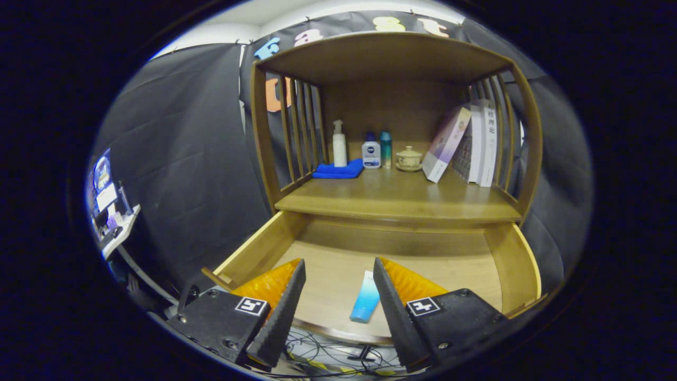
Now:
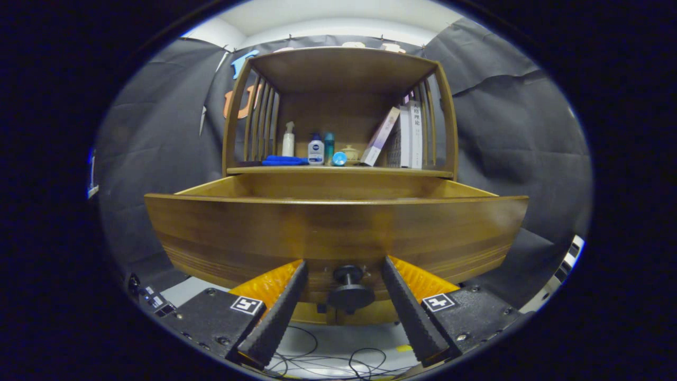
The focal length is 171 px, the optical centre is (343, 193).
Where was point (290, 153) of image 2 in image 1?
[342, 157]
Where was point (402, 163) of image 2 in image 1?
[470, 178]
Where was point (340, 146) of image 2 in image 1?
[399, 147]
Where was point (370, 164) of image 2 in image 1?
[434, 181]
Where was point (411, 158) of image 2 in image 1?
[481, 174]
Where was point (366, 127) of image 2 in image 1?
[428, 121]
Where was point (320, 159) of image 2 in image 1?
[377, 162]
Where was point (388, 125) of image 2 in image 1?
[457, 133]
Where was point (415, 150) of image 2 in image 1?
[487, 165]
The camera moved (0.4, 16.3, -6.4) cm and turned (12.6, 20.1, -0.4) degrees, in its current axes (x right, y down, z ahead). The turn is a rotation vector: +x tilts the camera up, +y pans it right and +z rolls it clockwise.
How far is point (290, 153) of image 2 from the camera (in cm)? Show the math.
Same point in image 1: (342, 157)
Lens distortion: too large to triangulate
Depth ≈ 62.4 cm
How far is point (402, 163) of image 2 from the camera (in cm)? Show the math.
Same point in image 1: (470, 178)
Lens distortion: too large to triangulate
Depth ≈ 53.0 cm
